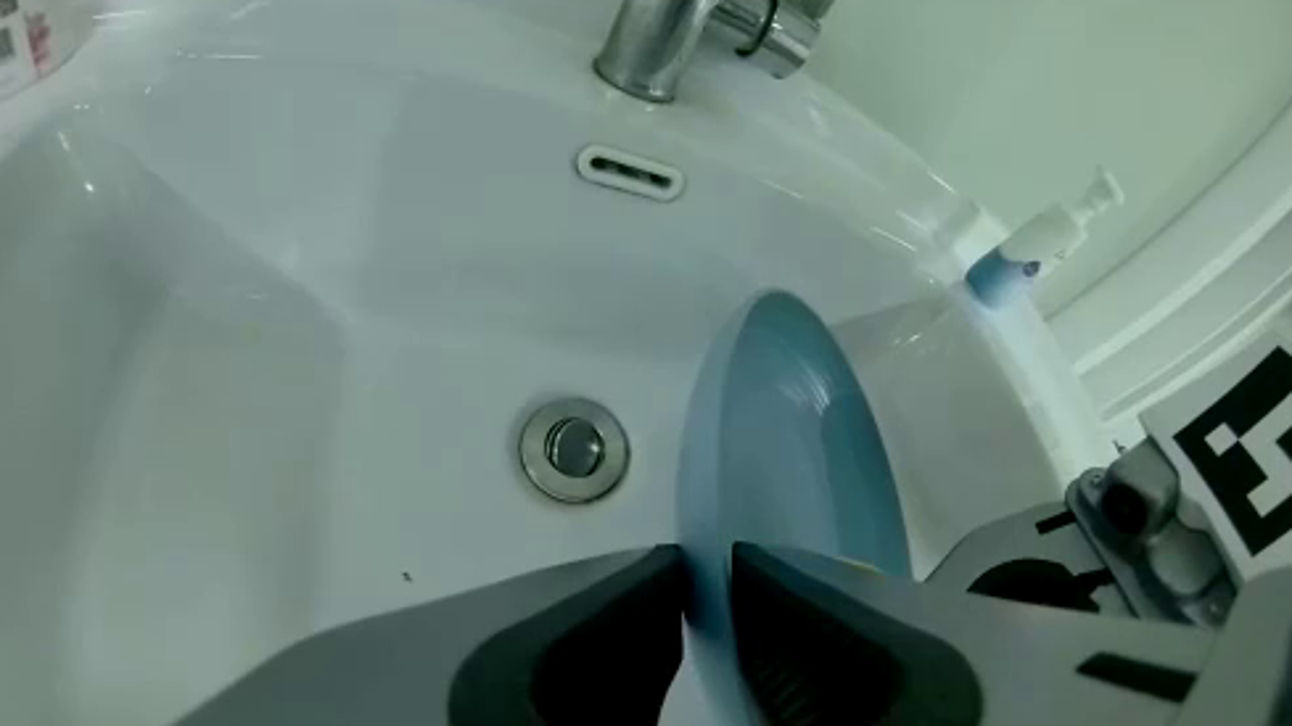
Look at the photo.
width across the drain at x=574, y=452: 6.0 centimetres
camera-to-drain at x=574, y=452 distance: 21.8 centimetres
